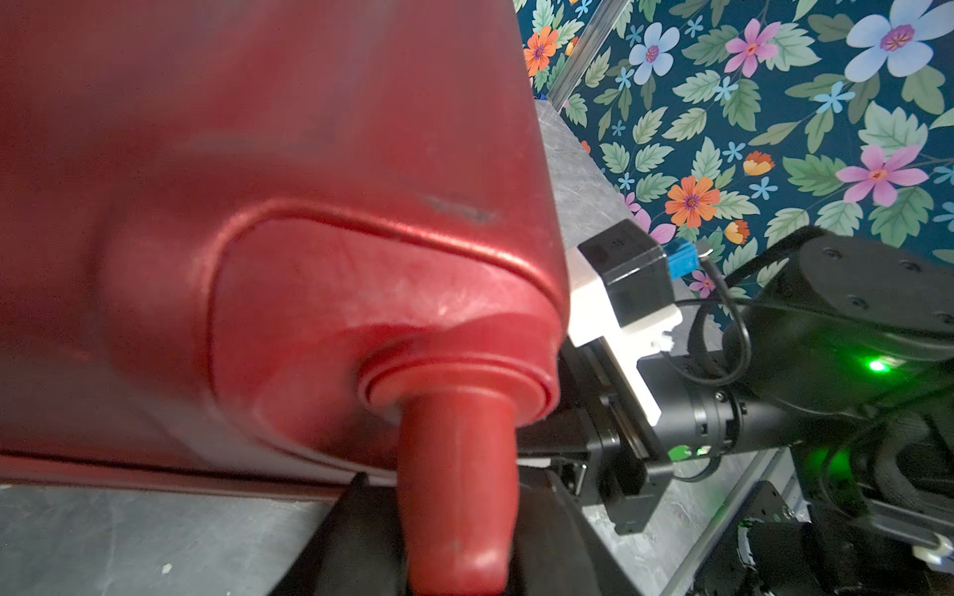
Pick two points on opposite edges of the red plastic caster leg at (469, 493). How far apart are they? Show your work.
Real size: about 2.2 cm
Opposite edges: (398, 493), (517, 493)
Size in pixels = 517 - 398 = 119 px
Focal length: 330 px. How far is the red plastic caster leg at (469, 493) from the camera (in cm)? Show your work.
Distance = focal length * real size / size in pixels = 330 * 2.2 / 119 = 6.1 cm
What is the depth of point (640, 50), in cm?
61.8
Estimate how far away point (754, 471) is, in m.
0.43
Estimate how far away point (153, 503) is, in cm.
21.6
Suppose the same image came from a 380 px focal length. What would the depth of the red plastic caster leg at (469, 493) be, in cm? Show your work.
Distance = focal length * real size / size in pixels = 380 * 2.2 / 119 = 7.0 cm
